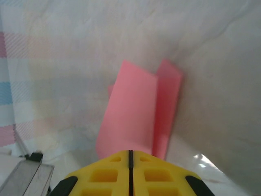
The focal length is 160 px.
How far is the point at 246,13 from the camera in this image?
0.235 feet

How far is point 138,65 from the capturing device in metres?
0.12

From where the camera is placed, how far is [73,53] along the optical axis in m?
0.19

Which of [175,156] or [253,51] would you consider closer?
[253,51]

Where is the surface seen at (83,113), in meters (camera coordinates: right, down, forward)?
(-0.055, 0.018, 0.195)

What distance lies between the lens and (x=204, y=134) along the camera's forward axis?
0.09 metres

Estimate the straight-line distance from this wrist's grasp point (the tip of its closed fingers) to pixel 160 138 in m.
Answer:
0.03

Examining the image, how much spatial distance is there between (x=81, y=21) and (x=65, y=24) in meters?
0.04

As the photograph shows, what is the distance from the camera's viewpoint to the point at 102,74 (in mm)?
156

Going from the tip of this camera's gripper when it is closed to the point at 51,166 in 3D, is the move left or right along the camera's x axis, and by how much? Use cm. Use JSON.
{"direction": "left", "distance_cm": 5.8}

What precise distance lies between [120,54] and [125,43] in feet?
0.04

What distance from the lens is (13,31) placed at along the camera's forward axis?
415 millimetres

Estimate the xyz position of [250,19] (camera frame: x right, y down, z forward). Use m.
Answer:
(0.054, -0.035, 0.071)

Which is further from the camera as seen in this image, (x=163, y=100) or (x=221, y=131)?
(x=163, y=100)

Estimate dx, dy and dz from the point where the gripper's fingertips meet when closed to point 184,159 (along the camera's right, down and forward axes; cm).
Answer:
(3.5, 0.5, 1.2)

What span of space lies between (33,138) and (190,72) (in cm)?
44.8

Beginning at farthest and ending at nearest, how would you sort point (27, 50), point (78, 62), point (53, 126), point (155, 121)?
point (27, 50), point (53, 126), point (78, 62), point (155, 121)

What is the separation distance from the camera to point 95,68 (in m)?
0.16

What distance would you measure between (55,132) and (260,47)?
0.30 m

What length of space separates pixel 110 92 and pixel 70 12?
4.44 inches

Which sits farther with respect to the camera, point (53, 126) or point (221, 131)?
point (53, 126)

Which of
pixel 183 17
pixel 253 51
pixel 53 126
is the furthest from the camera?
pixel 53 126

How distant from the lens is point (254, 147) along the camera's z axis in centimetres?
7.6

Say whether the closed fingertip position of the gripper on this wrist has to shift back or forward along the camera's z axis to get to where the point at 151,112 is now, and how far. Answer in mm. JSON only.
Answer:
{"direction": "forward", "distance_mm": 21}

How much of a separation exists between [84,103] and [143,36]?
111mm

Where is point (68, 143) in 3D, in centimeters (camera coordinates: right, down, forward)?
(-9.2, 6.8, 24.5)

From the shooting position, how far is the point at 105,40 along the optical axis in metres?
0.15
